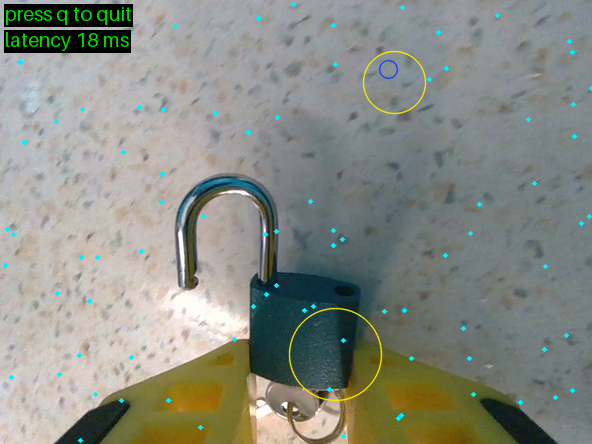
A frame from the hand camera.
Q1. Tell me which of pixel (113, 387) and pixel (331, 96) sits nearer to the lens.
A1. Pixel (331, 96), by the look of it.

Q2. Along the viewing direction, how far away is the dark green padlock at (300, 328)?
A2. Maybe 3.1 inches.

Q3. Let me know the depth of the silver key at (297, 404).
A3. 3.7 inches.

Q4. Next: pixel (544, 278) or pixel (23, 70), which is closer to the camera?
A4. pixel (544, 278)

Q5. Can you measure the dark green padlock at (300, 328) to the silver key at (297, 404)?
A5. Best guess: 1.1 inches.

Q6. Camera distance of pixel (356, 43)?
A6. The depth is 3.3 inches.

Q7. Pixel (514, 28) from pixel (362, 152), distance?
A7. Roughly 1.6 inches in a straight line.

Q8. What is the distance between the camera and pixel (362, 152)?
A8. The depth is 3.5 inches.

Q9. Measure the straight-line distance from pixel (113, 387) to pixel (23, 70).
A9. approx 4.0 inches

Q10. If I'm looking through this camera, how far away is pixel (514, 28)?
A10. 3.0 inches or so.

